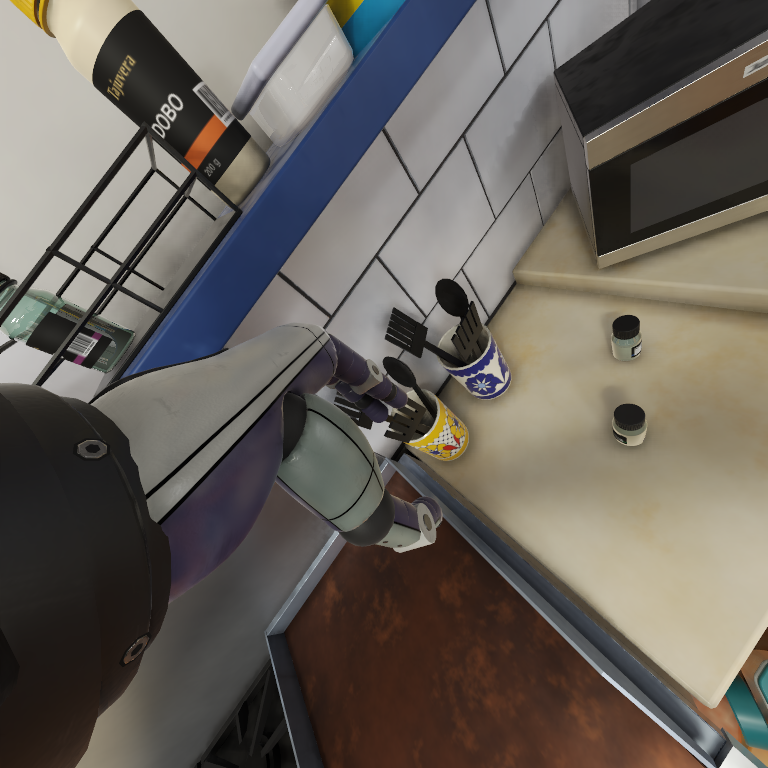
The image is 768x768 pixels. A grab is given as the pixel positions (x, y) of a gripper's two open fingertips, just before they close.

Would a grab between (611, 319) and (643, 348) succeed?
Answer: Yes

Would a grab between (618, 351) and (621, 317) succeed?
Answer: Yes

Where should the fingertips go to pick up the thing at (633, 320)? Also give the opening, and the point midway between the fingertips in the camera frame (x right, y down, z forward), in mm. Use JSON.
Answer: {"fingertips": [[606, 335], [647, 331]], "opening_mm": 58, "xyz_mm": [448, -93, 521]}

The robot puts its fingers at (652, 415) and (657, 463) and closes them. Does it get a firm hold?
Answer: No

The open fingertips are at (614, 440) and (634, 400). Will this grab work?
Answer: Yes

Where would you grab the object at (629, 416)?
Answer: [[606, 420], [653, 423]]

